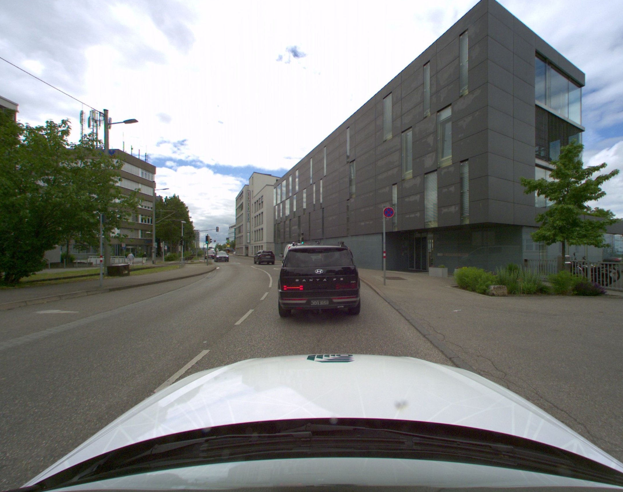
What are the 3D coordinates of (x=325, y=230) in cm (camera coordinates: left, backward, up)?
(-156, -2919, 157)

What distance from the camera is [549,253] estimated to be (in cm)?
1548

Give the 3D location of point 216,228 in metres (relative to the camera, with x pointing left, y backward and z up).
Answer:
(19.11, -57.99, 3.59)

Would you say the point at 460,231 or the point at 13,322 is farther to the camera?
the point at 460,231

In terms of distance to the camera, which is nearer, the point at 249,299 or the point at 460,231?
the point at 249,299

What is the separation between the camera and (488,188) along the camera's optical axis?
12449 millimetres

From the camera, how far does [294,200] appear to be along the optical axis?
39658mm

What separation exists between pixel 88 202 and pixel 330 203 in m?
20.0

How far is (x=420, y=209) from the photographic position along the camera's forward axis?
16524mm

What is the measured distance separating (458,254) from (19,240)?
70.6ft

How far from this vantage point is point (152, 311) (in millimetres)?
7704

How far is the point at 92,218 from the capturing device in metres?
11.9

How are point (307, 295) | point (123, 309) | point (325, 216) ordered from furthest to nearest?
point (325, 216) → point (123, 309) → point (307, 295)

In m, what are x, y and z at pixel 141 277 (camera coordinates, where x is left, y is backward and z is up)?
(9.72, -16.66, -1.78)

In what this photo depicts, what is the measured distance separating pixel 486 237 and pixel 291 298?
48.4ft

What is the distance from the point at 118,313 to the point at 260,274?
10.6 metres

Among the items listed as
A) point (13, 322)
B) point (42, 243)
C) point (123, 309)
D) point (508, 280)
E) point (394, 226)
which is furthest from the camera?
point (394, 226)

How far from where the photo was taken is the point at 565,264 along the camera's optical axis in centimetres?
1114

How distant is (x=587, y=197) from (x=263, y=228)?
52742 mm

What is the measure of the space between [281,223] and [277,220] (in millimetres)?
2745

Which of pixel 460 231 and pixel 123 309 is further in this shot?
pixel 460 231

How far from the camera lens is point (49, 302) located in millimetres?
9174

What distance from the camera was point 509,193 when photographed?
1323 centimetres
